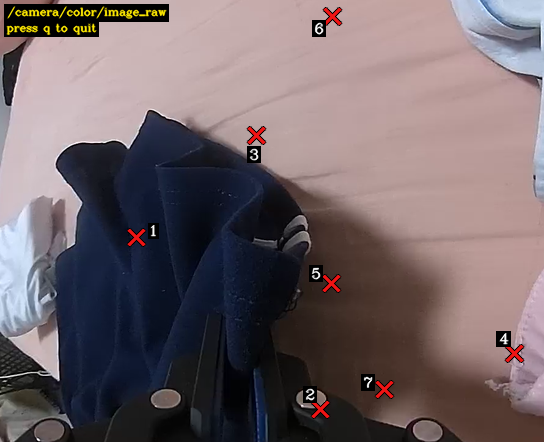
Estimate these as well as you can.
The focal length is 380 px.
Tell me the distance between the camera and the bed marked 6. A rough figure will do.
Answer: 20 cm
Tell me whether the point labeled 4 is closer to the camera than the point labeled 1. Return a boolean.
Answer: true
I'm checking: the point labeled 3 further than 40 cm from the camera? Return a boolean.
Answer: false
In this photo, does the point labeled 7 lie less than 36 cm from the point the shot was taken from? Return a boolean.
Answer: true
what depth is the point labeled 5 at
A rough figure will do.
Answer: 18 cm
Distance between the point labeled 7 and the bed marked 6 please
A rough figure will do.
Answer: 20 cm
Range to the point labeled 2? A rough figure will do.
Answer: 7 cm
